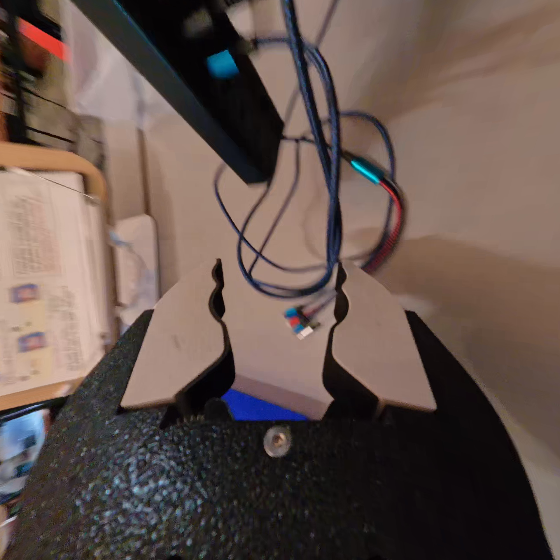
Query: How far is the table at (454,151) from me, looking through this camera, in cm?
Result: About 17.3 cm.
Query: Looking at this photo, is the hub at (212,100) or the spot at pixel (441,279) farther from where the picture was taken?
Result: The spot at pixel (441,279).
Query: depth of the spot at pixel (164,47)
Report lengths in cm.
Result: About 8.7 cm.
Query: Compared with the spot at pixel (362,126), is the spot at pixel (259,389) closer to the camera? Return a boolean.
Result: False
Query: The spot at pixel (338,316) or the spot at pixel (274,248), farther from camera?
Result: The spot at pixel (274,248).
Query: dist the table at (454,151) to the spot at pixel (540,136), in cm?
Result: About 4.4 cm.
